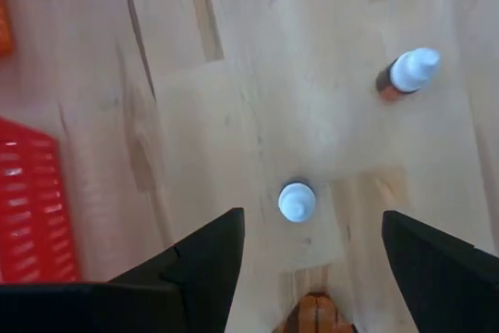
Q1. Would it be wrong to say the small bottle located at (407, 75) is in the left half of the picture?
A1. Yes.

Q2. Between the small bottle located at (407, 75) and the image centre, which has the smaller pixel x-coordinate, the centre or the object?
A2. The centre.

